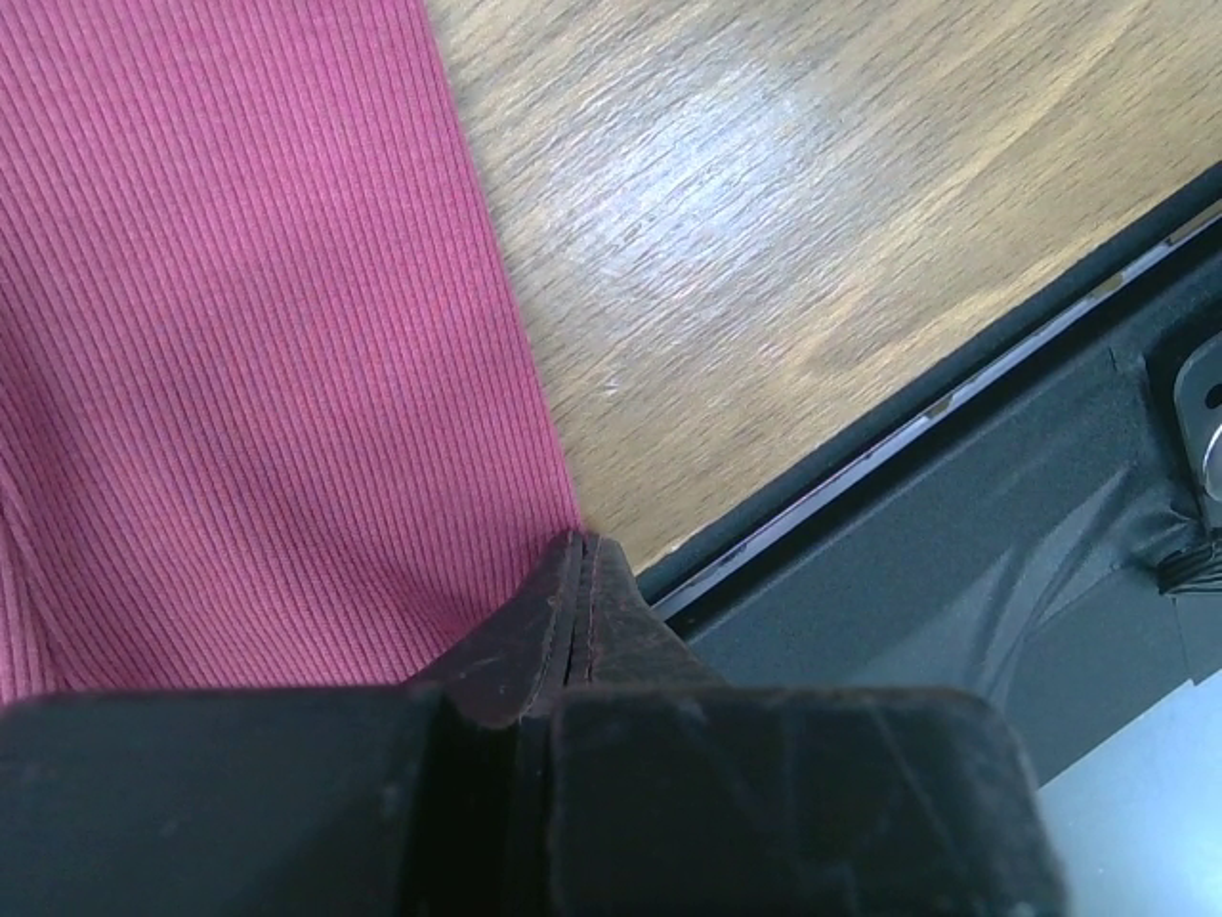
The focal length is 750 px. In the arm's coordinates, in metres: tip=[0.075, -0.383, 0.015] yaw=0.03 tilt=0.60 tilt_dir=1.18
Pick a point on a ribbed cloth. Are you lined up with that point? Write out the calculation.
Ribbed cloth: pixel (281, 463)
Where the gripper would land if lowered vertically: (585, 548)
Error right in the picture ≈ -0.053 m
Error up in the picture ≈ 0.025 m
Picture right, in the arm's axes = (cos(yaw), sin(yaw)) = (cos(0.03), sin(0.03)) = (1.000, 0.030)
Picture up, in the arm's axes = (-sin(yaw), cos(yaw)) = (-0.030, 1.000)
Move = error right × picture right + error up × picture up = -0.053 × (1.000, 0.030) + 0.025 × (-0.030, 1.000) = (-0.054, 0.023) m
Goal = tip + move = (0.075, -0.383) + (-0.054, 0.023) = (0.021, -0.360) m
Length of the move = √((-0.054)² + 0.023²) = 0.059 m
Lined up (within 0.02 m)? 0.059 ≥ 0.02, so no
